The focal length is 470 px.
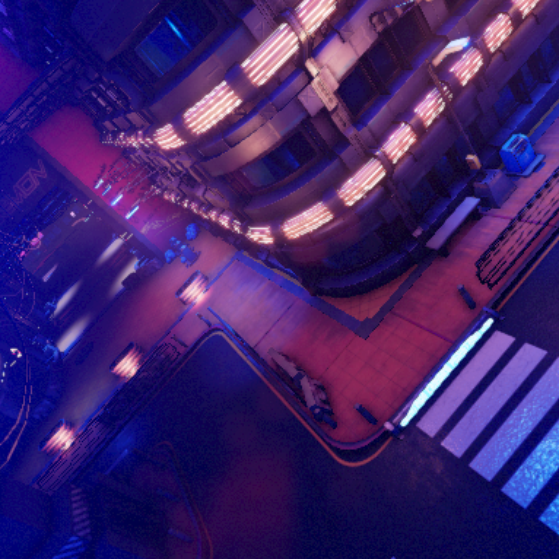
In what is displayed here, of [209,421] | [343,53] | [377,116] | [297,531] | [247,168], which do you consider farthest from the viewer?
[209,421]

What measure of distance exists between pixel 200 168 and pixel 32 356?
30.7 m

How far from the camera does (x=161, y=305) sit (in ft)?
107

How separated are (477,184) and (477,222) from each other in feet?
4.46

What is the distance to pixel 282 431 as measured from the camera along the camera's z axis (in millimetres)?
17032

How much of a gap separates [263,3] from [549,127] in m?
12.0

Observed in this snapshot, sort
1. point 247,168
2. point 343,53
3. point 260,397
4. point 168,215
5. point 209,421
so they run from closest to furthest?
point 343,53
point 247,168
point 260,397
point 209,421
point 168,215

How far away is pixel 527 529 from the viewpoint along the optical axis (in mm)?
9869

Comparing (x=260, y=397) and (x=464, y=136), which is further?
(x=260, y=397)

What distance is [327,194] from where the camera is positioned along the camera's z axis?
1567cm

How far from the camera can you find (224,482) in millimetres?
17232

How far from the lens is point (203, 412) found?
21197 millimetres

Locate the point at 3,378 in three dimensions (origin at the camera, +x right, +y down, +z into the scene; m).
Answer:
(-20.27, 7.45, 34.45)

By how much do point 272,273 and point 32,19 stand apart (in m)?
14.6

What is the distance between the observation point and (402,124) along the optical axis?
15.6 m

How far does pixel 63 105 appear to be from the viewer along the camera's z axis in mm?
32936

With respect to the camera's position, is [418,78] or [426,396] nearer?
[426,396]

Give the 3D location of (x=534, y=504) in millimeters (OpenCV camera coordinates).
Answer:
(5871, 5180, 10109)

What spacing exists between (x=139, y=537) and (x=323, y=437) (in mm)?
7831

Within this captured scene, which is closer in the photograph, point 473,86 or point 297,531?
point 297,531

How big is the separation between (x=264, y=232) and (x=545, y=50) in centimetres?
1337

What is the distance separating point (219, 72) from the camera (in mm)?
13936

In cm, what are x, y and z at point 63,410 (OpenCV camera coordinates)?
(-1488, 918, 3195)
